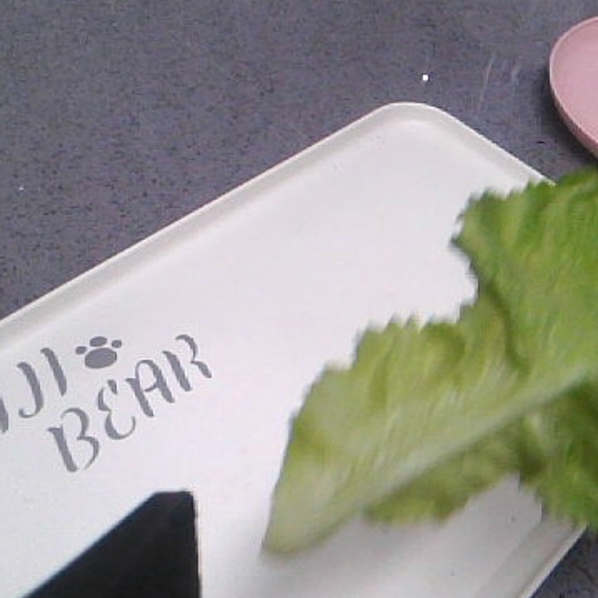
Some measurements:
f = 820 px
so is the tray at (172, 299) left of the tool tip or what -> Yes
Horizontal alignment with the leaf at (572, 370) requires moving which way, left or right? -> Right
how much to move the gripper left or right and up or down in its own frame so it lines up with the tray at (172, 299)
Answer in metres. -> Left: 0.124 metres; down: 0.072 metres
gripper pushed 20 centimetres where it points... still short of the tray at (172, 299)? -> Yes
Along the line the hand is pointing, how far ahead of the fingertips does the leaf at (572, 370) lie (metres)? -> 0.090 metres
